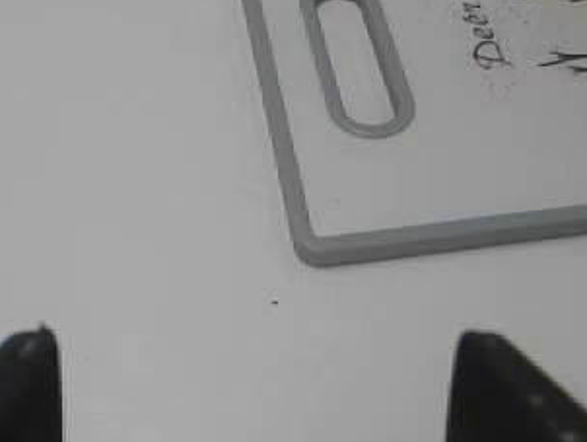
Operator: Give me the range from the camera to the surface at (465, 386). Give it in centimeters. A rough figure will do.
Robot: 12 centimeters
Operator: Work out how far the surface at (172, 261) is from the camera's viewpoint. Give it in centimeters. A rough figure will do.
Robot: 40 centimeters
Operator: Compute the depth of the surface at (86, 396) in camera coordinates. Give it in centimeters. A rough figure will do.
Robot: 36 centimeters
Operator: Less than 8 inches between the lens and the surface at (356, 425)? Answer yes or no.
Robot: no
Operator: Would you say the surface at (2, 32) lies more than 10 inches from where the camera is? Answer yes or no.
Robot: yes
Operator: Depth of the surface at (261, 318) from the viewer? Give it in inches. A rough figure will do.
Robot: 15 inches
